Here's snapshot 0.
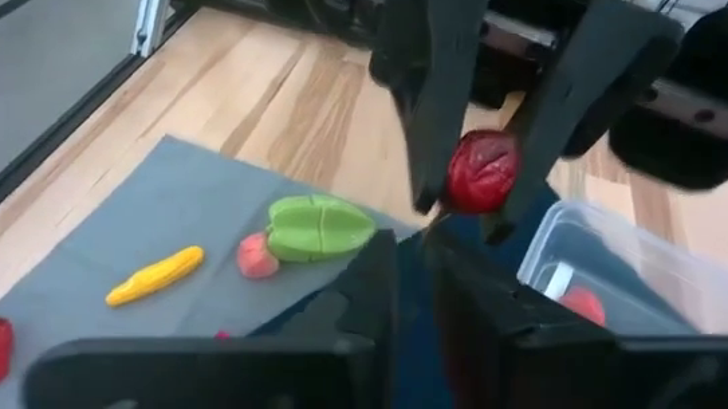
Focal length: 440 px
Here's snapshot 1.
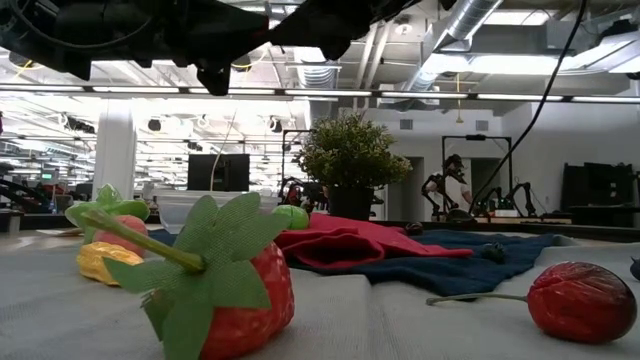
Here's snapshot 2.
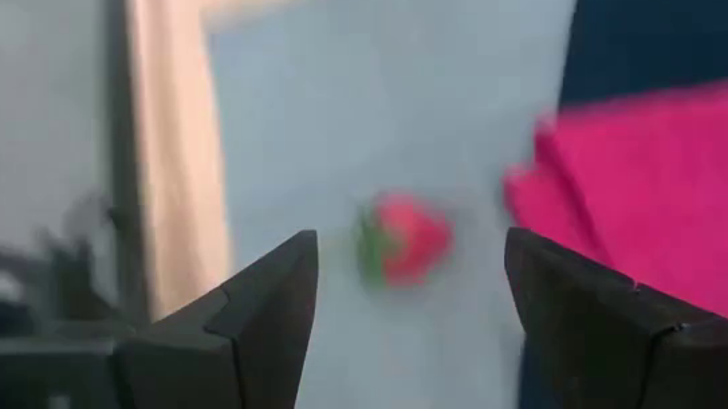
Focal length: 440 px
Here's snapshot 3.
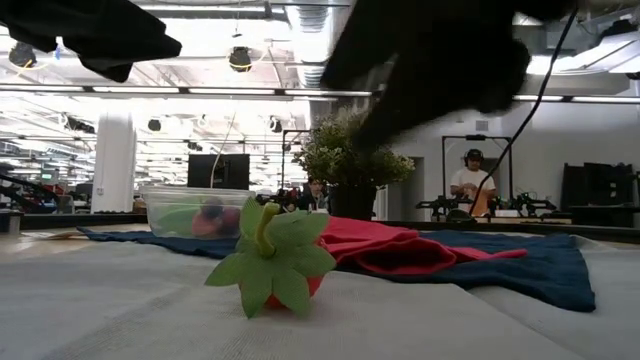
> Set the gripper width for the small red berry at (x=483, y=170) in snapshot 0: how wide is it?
Around 0.6 inches.
